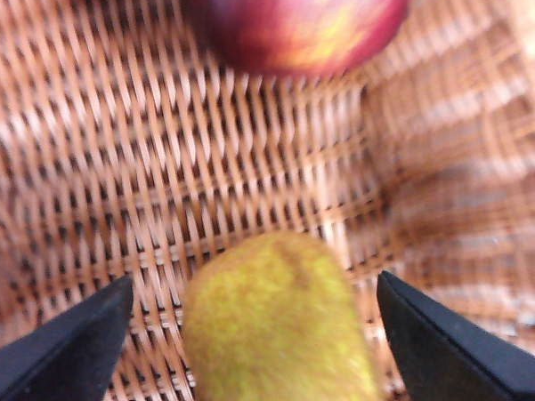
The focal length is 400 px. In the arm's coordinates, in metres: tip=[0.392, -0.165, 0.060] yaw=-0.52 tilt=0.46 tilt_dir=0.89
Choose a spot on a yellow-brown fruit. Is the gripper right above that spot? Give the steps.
Yellow-brown fruit: at (277, 321)
Spot straight below the gripper: (260, 285)
Error right in the picture: about 0.002 m
Error up in the picture: about -0.006 m
Picture right, in the arm's axes = (cos(yaw), sin(yaw)) = (cos(-0.52), sin(-0.52)) = (0.868, -0.497)
Picture up, in the arm's axes = (-sin(yaw), cos(yaw)) = (0.497, 0.868)
Move = error right * picture right + error up * picture up = 0.002 * (0.868, -0.497) + (-0.006) * (0.497, 0.868) = (-0.001, -0.006) m
Target = tip + move = (0.392, -0.165) + (-0.001, -0.006) = (0.391, -0.171) m
Length of the move = sqrt((-0.001)^2 + (-0.006)^2) = 0.006 m
Lined up (within 0.02 m)? 0.006 < 0.02, so yes
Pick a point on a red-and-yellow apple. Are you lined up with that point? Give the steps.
Red-and-yellow apple: at (295, 14)
Spot straight below the gripper: (260, 285)
Error right in the picture: about 0.007 m
Error up in the picture: about 0.071 m
Picture right, in the arm's axes = (cos(yaw), sin(yaw)) = (cos(-0.52), sin(-0.52)) = (0.868, -0.497)
Picture up, in the arm's axes = (-sin(yaw), cos(yaw)) = (0.497, 0.868)
Move = error right * picture right + error up * picture up = 0.007 * (0.868, -0.497) + 0.071 * (0.497, 0.868) = (0.041, 0.058) m
Target = tip + move = (0.392, -0.165) + (0.041, 0.058) = (0.433, -0.107) m
Length of the move = sqrt(0.041^2 + 0.058^2) = 0.071 m
Lined up (within 0.02 m)? 0.071 >= 0.02, so no
